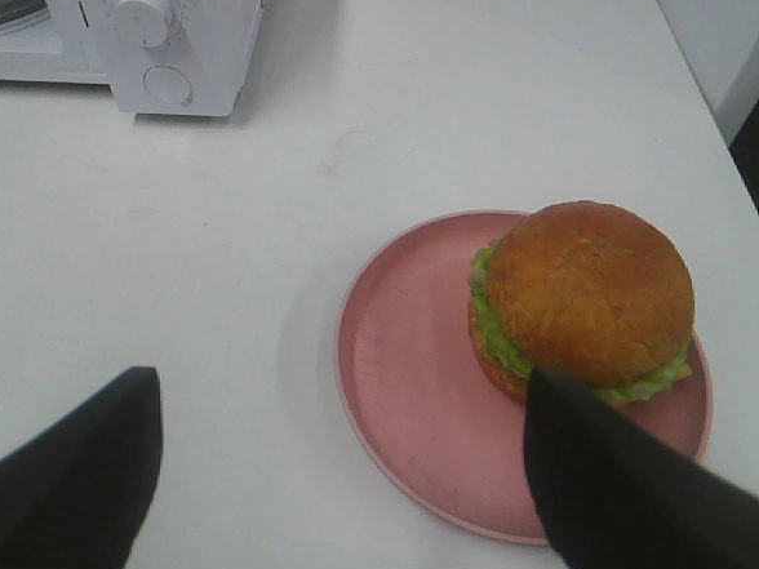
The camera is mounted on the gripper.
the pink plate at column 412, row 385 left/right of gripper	right
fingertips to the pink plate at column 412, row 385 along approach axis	8.5 in
